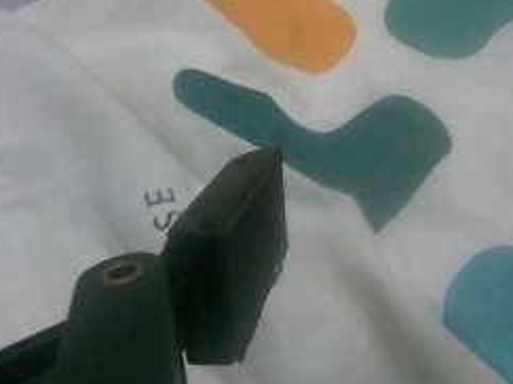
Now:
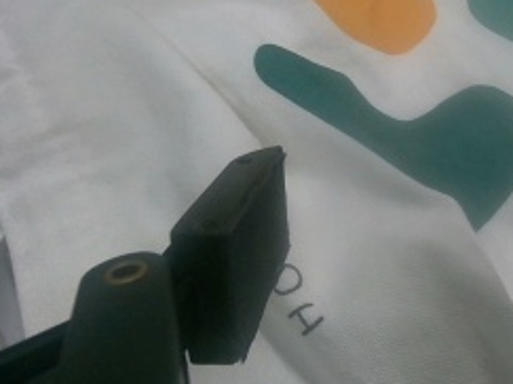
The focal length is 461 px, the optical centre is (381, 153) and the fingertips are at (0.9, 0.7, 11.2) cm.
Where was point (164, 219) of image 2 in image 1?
[85, 239]
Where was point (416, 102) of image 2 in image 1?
[335, 114]
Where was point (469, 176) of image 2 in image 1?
[379, 178]
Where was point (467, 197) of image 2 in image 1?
[376, 197]
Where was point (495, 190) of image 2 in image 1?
[401, 189]
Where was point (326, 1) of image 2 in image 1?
[248, 26]
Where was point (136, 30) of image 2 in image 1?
[56, 61]
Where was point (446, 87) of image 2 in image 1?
[363, 99]
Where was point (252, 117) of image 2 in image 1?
[170, 137]
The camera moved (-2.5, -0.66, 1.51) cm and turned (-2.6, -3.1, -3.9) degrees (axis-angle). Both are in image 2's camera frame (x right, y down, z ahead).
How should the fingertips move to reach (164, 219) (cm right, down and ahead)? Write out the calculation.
Match in image 1: (85, 239)
Lens distortion: small
Without the rotation = (85, 239) rotated by (2.6, 3.1, 3.9) degrees = (117, 196)
Parallax in x = 117 - 164 = -47 px
Pixels from centre = 117 - 381 = -264 px
Depth = (focal length · move right - pixels from centre · move ahead) / parallax = (461 · (-2.5) - (-264) · 1.51) / (-47) = (-1152.5 - (-398.64)) / (-47) = -753.86 / (-47) = 16.0 cm
Right of the camera = (x - centre x) · depth / focal length = (164 - 381) · 16.0 / 461 = -7.5 cm
Down from the camera = (y - centre y) · depth / focal length = (219 - 153) · 16.0 / 461 = 2.3 cm
Offset = (right, down, depth) - fingertips = (-7.5, 2.3, 16.0) - (0.9, 0.7, 11.2) = (-8.4, 1.6, 4.8) cm
Is that point where the fingertips would close? no
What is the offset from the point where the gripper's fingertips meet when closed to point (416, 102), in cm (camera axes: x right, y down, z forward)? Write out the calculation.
Match in image 1: (335, 114)
Lens distortion: small
Without the rotation = (335, 114) rotated by (2.6, 3.1, 3.9) degrees = (363, 91)
Parallax in x = 363 - 416 = -53 px
Pixels from centre = 363 - 381 = -18 px
Depth = (focal length · move right - pixels from centre · move ahead) / parallax = (461 · (-2.5) - (-18) · 1.51) / (-53) = (-1152.5 - (-27.18)) / (-53) = -1125.32 / (-53) = 21.2 cm
Right of the camera = (x - centre x) · depth / focal length = (416 - 381) · 21.2 / 461 = 1.6 cm
Down from the camera = (y - centre y) · depth / focal length = (102 - 153) · 21.2 / 461 = -2.3 cm
Offset = (right, down, depth) - fingertips = (1.6, -2.3, 21.2) - (0.9, 0.7, 11.2) = (0.7, -3.0, 10.0) cm
Is that point where the fingertips would close? no
